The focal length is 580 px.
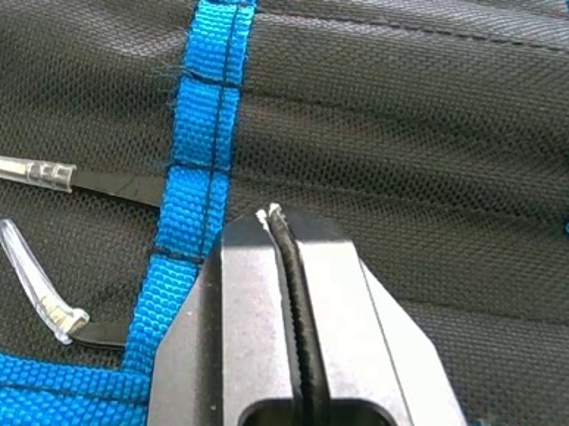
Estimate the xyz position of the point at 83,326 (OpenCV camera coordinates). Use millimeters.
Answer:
(-33, 19, 92)

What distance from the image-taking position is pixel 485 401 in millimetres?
96

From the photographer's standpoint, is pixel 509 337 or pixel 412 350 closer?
pixel 412 350

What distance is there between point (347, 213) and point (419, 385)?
5.1 centimetres

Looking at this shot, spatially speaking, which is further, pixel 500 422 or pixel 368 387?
pixel 500 422

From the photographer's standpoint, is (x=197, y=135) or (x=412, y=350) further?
(x=197, y=135)

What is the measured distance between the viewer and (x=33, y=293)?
0.302 ft

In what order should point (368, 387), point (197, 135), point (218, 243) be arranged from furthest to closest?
point (197, 135)
point (218, 243)
point (368, 387)

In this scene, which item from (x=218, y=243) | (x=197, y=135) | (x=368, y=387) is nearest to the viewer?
(x=368, y=387)

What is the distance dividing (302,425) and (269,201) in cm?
5.6

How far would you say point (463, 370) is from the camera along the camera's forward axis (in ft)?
0.320

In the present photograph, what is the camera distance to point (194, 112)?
10.6 centimetres

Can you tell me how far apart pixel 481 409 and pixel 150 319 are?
54 mm

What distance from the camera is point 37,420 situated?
83 mm

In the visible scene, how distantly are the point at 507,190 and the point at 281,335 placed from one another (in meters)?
0.069

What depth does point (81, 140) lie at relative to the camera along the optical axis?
0.108 meters

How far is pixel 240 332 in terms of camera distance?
0.214 feet

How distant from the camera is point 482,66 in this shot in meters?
0.113

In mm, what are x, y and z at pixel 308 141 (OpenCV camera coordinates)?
(4, -14, 111)

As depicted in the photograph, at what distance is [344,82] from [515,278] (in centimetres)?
4.7

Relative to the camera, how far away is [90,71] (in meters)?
0.108

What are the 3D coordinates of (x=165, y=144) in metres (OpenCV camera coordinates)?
(-0.023, -0.013, 0.108)
